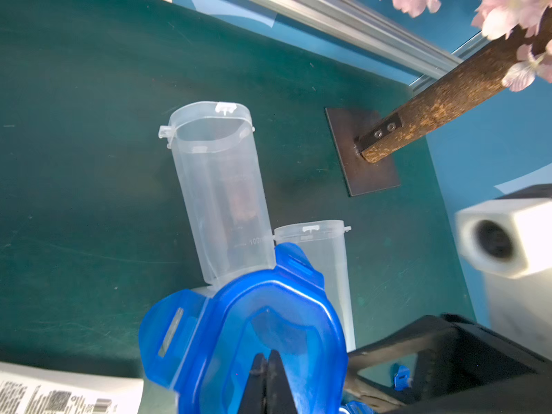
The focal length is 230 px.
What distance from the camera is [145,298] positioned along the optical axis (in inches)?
7.73

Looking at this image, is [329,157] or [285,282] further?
[329,157]

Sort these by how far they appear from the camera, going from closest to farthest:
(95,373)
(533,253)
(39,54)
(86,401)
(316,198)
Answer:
(533,253) < (86,401) < (95,373) < (39,54) < (316,198)

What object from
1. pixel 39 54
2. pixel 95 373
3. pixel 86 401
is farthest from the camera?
pixel 39 54

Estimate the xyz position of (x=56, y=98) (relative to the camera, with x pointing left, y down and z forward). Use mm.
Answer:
(191, -88, 199)

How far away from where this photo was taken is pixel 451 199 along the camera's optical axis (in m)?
0.522

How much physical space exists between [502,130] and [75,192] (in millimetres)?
664

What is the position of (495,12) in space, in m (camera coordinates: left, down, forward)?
(-0.177, -0.146, 0.208)

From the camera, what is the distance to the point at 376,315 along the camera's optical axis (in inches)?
13.33

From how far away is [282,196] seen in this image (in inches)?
11.78

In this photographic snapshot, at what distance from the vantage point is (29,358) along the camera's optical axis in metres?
0.151

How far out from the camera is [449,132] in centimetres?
52.2

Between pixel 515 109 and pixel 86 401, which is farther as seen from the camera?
pixel 515 109

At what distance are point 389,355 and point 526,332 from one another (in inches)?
2.44

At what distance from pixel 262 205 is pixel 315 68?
0.930ft

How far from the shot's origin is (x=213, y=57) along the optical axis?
293mm

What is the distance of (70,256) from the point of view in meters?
0.177

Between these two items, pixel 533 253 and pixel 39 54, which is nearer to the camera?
pixel 533 253

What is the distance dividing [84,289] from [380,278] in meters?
0.368

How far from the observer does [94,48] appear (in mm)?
226

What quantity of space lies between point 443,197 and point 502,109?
172 millimetres

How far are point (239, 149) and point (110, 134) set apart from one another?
0.126 meters

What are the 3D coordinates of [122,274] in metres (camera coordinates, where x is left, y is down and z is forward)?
(0.134, 0.055, 0.192)
